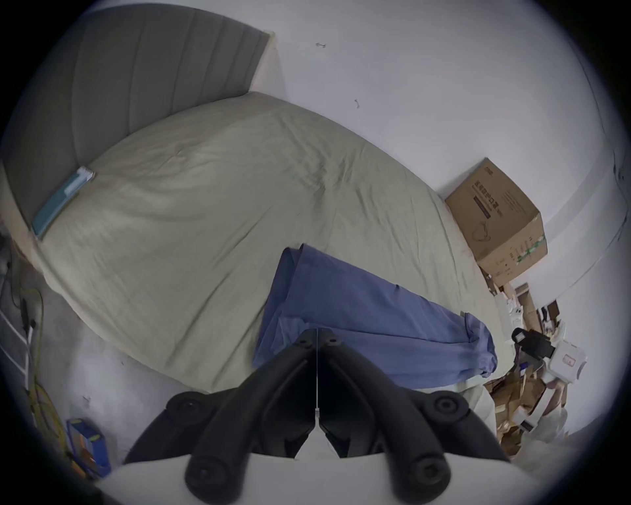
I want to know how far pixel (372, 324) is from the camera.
0.255 m
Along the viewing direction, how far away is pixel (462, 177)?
1.004 m
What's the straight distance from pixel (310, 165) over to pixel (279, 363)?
0.450 m
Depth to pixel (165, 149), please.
0.258 m
